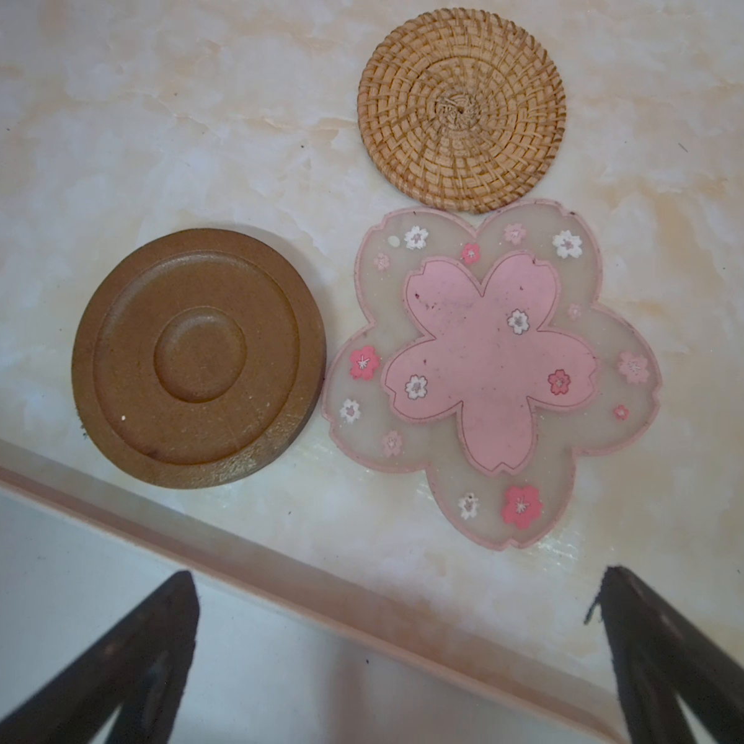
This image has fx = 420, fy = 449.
In the wrist camera frame, the gripper points at the tan rattan coaster at (461, 104) by going up.
My fingers reach the brown round disc at (201, 342) once I move 91 mm to the left, 9 mm up and 111 mm forward.
From the viewpoint of this photo, the flower coaster at (494, 378) is 195 mm away.
Moving straight along its axis, the tool tip reaches the level of the tan rattan coaster at (461, 104) after 190 mm.
